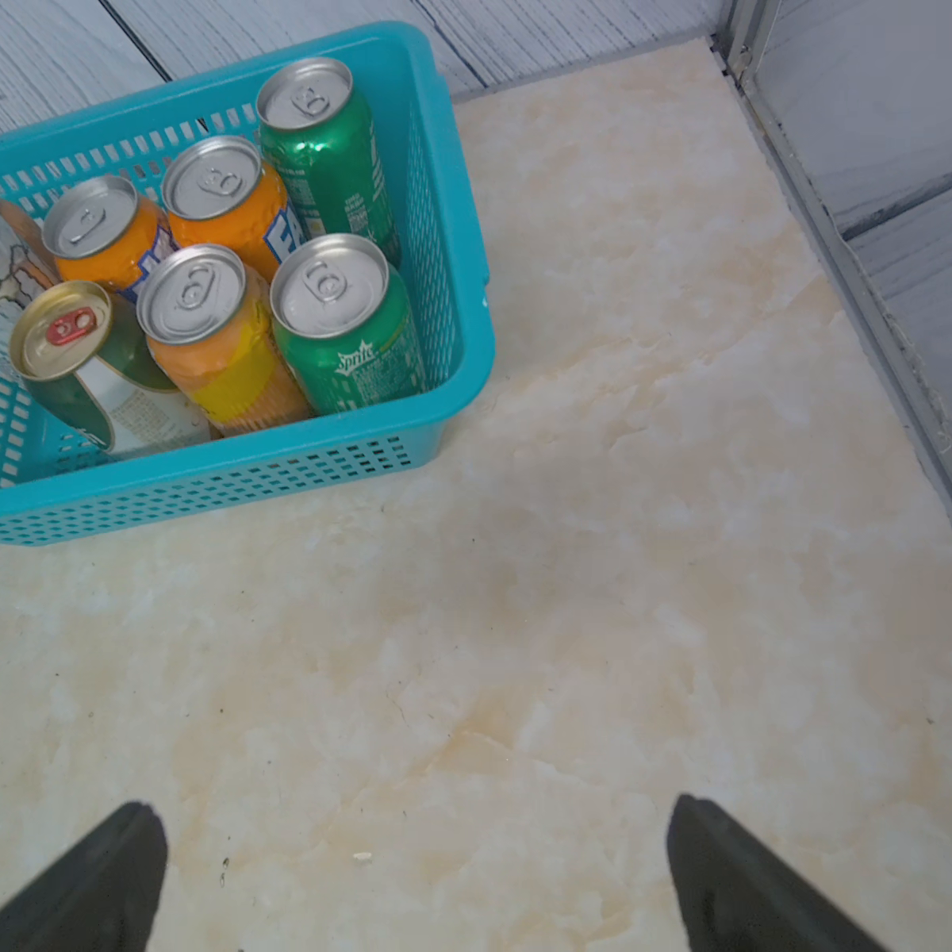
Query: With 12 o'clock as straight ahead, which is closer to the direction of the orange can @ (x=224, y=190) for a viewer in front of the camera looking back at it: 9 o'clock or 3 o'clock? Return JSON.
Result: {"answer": "3 o'clock"}
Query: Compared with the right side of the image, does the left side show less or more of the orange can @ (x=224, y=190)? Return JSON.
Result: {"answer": "more"}
